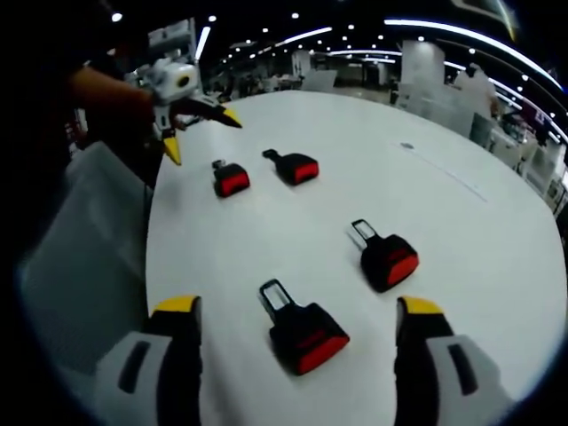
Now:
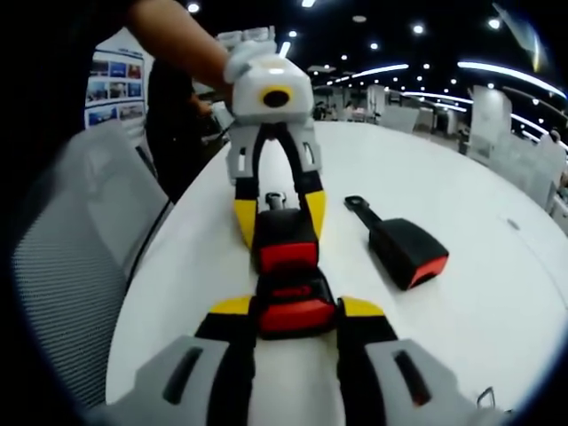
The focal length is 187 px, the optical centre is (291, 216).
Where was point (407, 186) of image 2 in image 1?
[309, 136]
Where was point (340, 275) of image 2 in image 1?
[261, 186]
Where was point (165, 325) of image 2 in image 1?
[177, 238]
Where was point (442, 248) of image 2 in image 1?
[313, 160]
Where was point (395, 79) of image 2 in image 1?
[319, 42]
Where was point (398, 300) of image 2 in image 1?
[294, 190]
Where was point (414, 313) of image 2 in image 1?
[304, 194]
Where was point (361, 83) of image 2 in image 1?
[285, 51]
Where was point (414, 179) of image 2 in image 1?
[317, 130]
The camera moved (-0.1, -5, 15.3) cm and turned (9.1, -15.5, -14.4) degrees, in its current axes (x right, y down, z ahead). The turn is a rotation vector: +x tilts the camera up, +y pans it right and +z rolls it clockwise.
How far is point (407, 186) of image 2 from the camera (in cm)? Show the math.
Match in image 1: (309, 136)
Lens distortion: too large to triangulate
Depth by eye ≈ 29.4 cm
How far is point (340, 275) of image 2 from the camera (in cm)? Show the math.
Match in image 1: (261, 186)
Lens distortion: small
With the camera's turn undone = (261, 186) rotated by (-9.1, 15.5, 14.4) degrees = (316, 216)
Shift in y = 216 - 275 = -59 px
Pixels from centre = 216 - 216 = 0 px
Depth = (focal length · move down - pixels from centre · move ahead) / shift = (187 · (-5) - 0 · 15.3) / (-59) = (-935 - 0) / (-59) = -935 / (-59) = 15.8 cm
